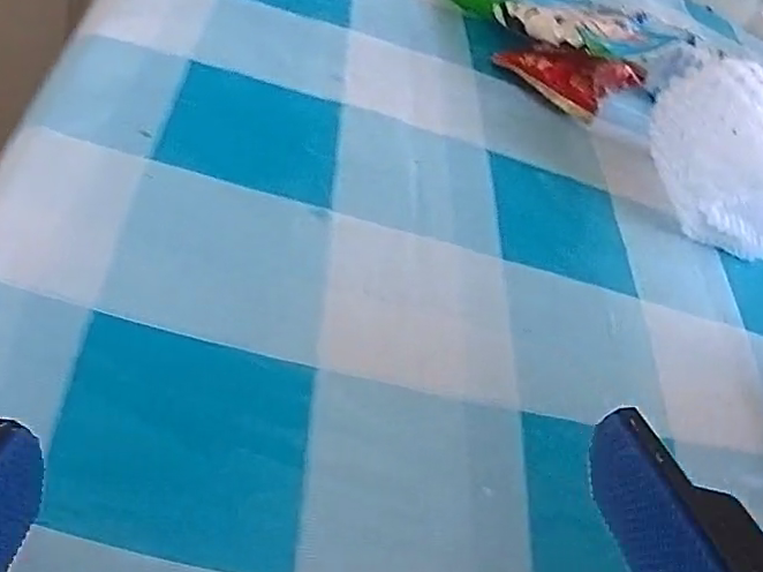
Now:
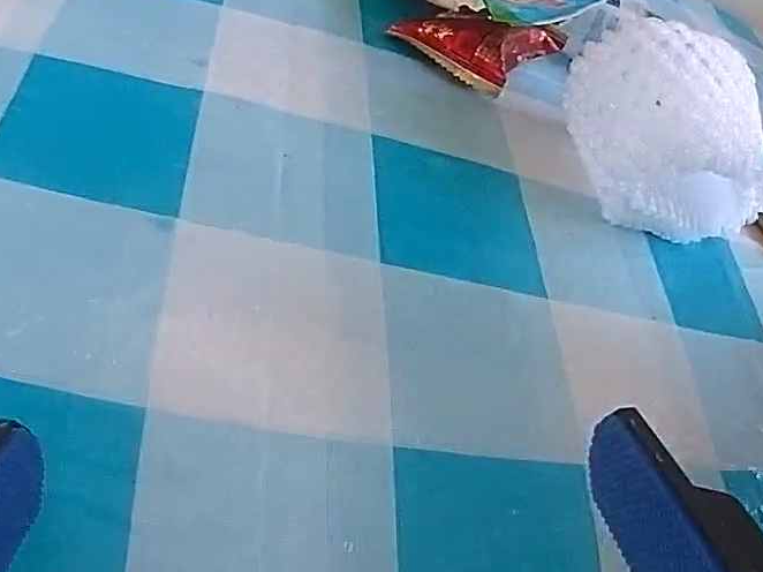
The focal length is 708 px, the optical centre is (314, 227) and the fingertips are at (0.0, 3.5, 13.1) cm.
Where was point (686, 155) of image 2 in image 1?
[758, 176]
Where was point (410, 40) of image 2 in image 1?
[513, 69]
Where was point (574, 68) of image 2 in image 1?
[659, 100]
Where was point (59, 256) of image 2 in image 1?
[231, 236]
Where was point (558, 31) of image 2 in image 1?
[641, 67]
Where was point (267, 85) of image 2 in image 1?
[396, 102]
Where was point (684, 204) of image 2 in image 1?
[753, 222]
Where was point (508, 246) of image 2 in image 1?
[605, 251]
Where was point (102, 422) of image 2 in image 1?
[277, 378]
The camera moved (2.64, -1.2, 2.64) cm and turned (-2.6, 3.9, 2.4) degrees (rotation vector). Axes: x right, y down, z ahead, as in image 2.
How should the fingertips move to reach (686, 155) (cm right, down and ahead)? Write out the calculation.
Same point in image 1: (758, 176)
Lens distortion: too large to triangulate
Depth by eye ≈ 21.5 cm
Right of the camera ≈ 12.6 cm
Down from the camera ≈ -2.4 cm
From the fingertips = (right, down, depth) − fingertips = (12.6, -2.4, 21.5) − (0.0, 3.5, 13.1) = (12.6, -5.9, 8.4) cm
Would the fingertips close on that exact spot? no
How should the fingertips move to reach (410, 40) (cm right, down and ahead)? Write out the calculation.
Same point in image 1: (513, 69)
Lens distortion: too large to triangulate
Depth by eye ≈ 27.8 cm
Right of the camera ≈ 3.9 cm
Down from the camera ≈ -7.5 cm
From the fingertips = (right, down, depth) − fingertips = (3.9, -7.5, 27.8) − (0.0, 3.5, 13.1) = (3.9, -11.0, 14.7) cm
Would the fingertips close on that exact spot? no
